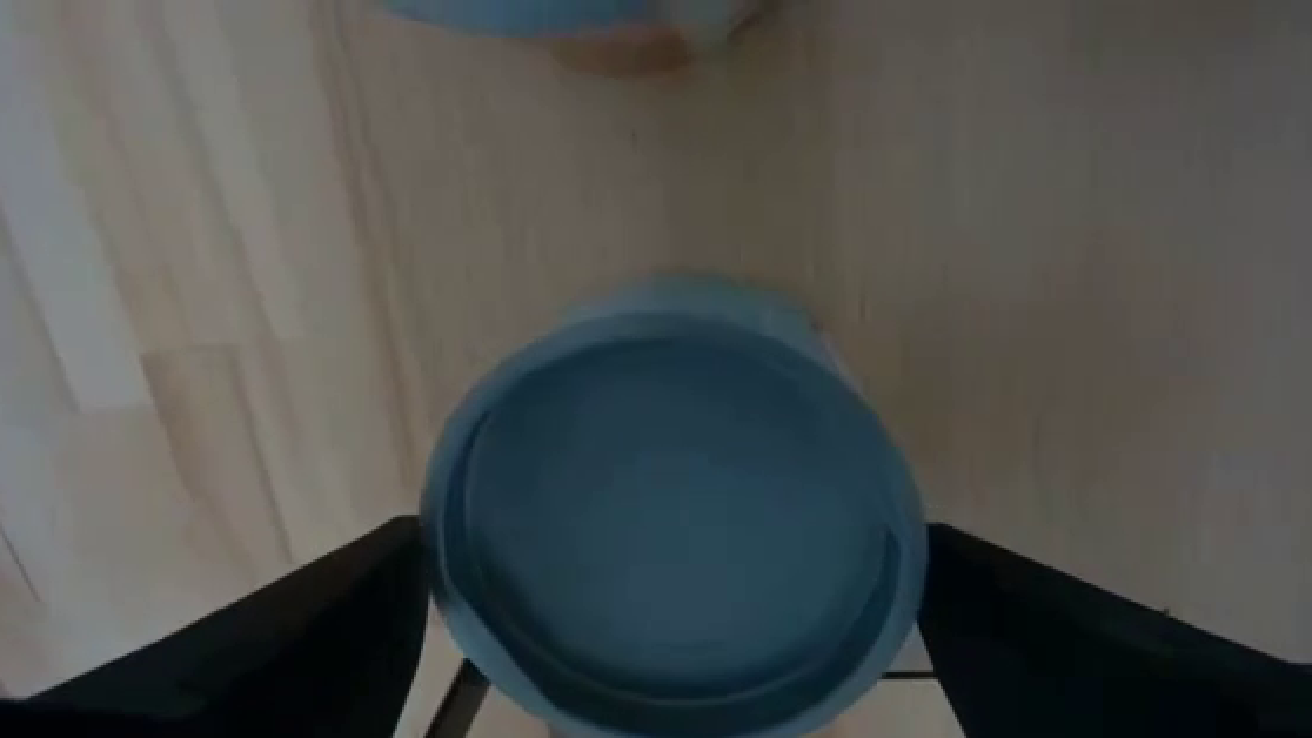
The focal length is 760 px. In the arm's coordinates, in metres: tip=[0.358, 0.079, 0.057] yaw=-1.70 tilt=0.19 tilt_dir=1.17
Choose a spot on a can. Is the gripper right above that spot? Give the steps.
Can: pixel (671, 511)
Going straight down, the gripper lands at: (689, 564)
Gap right in the picture: about -0.002 m
Gap up in the picture: about 0.009 m
Picture right, in the arm's axes = (cos(yaw), sin(yaw)) = (cos(-1.70), sin(-1.70)) = (-0.129, -0.992)
Picture up, in the arm's axes = (-sin(yaw), cos(yaw)) = (0.992, -0.129)
Move = gap right * picture right + gap up * picture up = -0.002 * (-0.129, -0.992) + 0.009 * (0.992, -0.129) = (0.009, 0.001) m
Target = tip + move = (0.358, 0.079) + (0.009, 0.001) = (0.367, 0.080) m
Length of the move = sqrt(0.009^2 + 0.001^2) = 0.009 m
Lined up (within 0.02 m)? 0.009 < 0.02, so yes
